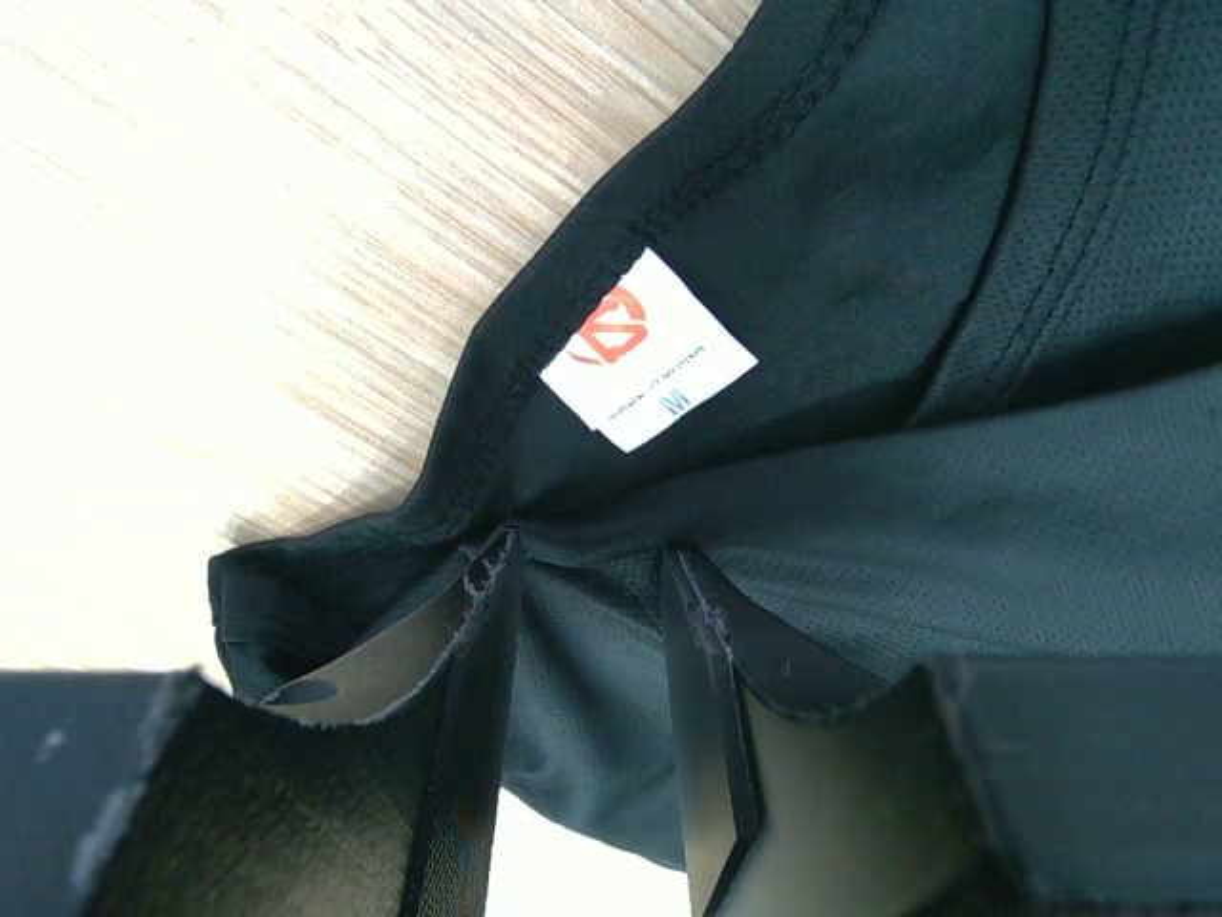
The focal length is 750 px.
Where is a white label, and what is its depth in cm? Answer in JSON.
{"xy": [652, 354], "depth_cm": 12.8}
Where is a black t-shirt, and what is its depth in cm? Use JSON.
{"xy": [944, 209], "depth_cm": 11.3}
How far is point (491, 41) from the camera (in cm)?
10.2
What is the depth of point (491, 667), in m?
0.106
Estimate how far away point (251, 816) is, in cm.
4.0
